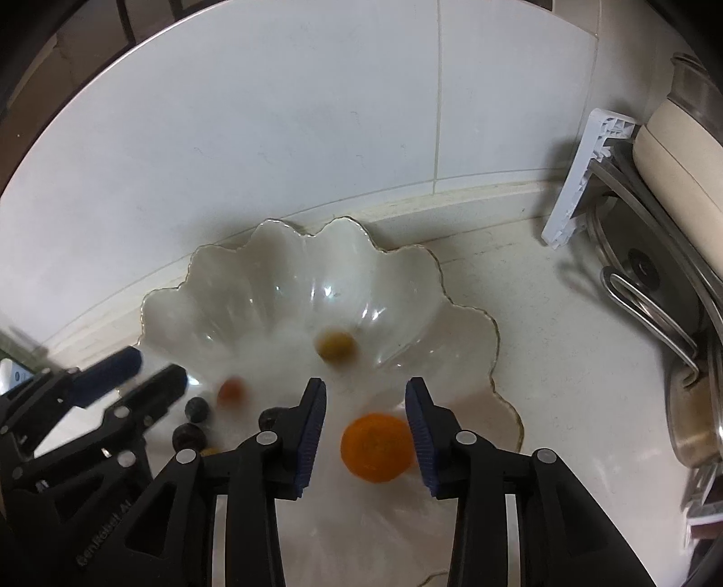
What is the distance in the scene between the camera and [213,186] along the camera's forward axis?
0.564 ft

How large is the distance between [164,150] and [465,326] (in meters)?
0.232

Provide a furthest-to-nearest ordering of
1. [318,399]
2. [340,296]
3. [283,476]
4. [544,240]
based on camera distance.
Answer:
[544,240] > [340,296] > [318,399] > [283,476]

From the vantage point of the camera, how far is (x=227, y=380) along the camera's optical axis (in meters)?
0.210

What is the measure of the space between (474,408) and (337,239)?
5.76 inches

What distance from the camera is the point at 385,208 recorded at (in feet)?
0.773

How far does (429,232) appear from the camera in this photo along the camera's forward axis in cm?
26.2

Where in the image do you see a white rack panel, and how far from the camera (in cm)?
[583, 172], 15.5 cm

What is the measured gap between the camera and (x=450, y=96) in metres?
0.158

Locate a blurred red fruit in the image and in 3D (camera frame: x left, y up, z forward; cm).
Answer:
[232, 391], at (11.0, -6.6, 20.3)

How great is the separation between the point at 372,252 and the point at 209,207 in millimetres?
134

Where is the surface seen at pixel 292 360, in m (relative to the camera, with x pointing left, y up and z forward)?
(0.059, -0.040, 0.215)

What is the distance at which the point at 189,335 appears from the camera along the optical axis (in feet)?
0.676

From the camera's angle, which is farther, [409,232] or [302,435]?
[409,232]

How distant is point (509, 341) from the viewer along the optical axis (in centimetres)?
21.4

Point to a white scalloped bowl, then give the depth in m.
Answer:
(190, 294), 0.201 m

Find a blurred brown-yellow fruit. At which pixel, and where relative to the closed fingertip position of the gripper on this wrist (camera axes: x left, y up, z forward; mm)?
(335, 346), offset (24, 9, 84)

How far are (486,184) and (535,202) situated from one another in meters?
0.076

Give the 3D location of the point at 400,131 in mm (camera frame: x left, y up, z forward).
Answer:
(-26, 136, 180)

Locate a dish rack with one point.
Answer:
(642,280)

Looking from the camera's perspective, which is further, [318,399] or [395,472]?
[395,472]

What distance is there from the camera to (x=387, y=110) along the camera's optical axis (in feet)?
0.533
